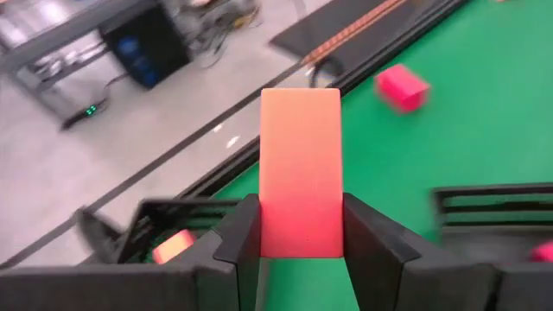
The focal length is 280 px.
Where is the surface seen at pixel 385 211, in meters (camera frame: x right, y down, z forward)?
(0.114, 0.056, 0.297)

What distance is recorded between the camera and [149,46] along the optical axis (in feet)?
6.909

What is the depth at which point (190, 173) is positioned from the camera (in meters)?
1.554

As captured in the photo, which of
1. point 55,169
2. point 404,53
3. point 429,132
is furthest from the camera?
point 55,169

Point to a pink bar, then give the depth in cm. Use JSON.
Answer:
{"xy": [301, 174], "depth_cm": 9.9}

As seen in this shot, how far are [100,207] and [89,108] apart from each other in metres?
1.116

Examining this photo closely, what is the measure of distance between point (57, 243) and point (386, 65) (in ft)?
5.839

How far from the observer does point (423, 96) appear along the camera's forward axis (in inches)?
15.01

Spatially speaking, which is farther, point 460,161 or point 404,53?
point 404,53

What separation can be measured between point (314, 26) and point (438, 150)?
211.4cm

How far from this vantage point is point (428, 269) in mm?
52

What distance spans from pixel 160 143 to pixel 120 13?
1065 millimetres

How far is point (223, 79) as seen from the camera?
204.7cm

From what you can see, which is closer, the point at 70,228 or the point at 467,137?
the point at 467,137

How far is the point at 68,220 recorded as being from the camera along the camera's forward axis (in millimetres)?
1543

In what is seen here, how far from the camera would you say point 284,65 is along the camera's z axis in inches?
77.51

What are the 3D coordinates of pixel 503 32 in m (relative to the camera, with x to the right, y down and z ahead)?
(0.340, -0.191, 0.419)

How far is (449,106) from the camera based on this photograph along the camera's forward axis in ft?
1.180
